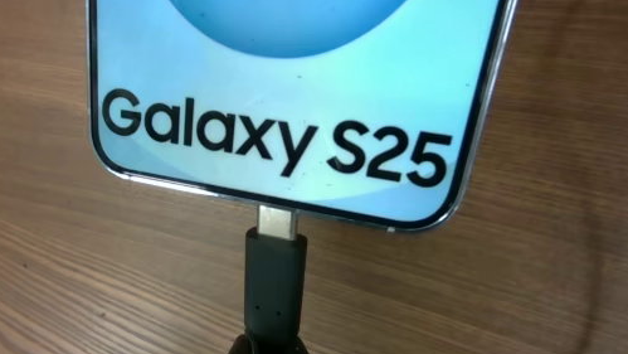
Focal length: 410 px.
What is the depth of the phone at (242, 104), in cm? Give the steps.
Actual size ~ 6.9 cm
Edges: (89, 104), (488, 104)
Apparent size = 488 - 89 = 399 px
Distance from the camera = focal length * actual size / apparent size = 410 * 6.9 / 399 = 7.1 cm
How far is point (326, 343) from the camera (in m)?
0.285
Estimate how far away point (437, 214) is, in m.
0.066
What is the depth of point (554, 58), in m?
0.241
